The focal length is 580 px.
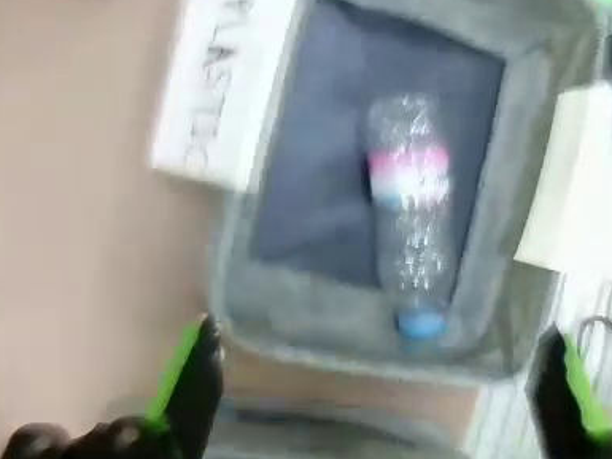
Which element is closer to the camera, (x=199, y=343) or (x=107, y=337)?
(x=199, y=343)

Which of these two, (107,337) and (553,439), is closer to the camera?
(553,439)

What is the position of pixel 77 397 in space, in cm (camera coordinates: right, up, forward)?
(-15.1, -11.2, 35.2)

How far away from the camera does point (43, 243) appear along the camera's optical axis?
1.158ft

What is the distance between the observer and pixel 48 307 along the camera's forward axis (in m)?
0.353

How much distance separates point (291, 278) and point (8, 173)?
20.1 cm

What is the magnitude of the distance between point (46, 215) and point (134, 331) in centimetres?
9.5

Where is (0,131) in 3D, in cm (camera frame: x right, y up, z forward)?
(-20.4, 6.4, 34.5)

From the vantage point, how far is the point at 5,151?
346 millimetres

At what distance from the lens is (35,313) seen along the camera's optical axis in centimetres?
35.0

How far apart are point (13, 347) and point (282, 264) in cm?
18.9

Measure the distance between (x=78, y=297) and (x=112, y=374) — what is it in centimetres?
5.4

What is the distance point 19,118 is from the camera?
348mm

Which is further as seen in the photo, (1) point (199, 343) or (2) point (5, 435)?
(2) point (5, 435)

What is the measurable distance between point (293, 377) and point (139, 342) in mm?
105

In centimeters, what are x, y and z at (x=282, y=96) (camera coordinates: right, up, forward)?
(-1.6, 8.6, 36.5)

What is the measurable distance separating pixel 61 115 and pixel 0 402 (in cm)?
19.8

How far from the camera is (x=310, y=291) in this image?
0.379 m

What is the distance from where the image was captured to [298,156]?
1.224 feet

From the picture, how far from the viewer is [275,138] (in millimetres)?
369

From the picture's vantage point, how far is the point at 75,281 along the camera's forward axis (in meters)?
0.357
